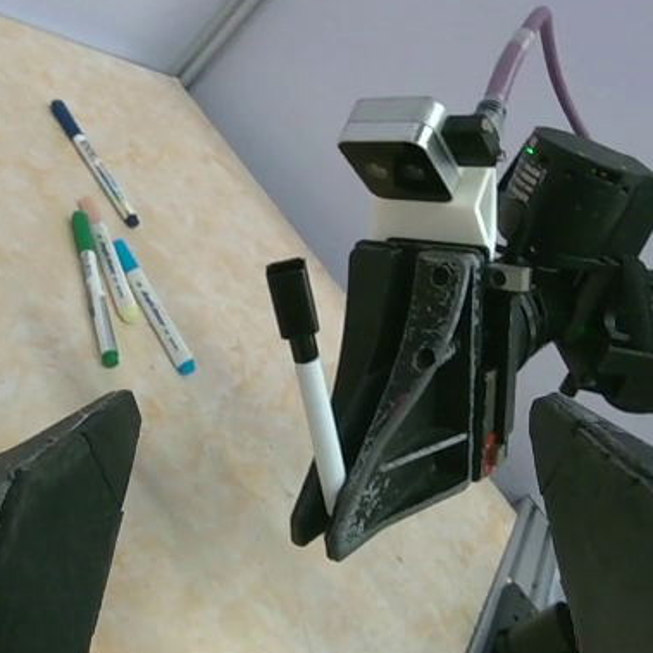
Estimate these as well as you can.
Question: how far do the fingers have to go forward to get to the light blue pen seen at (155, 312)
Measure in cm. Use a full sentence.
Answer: Moving straight along its axis, the tool tip reaches the level of the light blue pen seen at (155, 312) after 24.2 centimetres.

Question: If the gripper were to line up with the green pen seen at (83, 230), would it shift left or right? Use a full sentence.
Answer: With respect to the fingers, the green pen seen at (83, 230) is located on the left.

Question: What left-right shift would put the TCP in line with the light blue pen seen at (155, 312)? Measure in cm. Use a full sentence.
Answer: Lining my fingers up with the light blue pen seen at (155, 312) takes a sideways move of 13.3 centimetres to the left.

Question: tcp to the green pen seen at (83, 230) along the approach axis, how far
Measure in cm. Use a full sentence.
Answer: Measured along the approach axis, the fingertips are short of the green pen seen at (83, 230) by 28.6 centimetres.

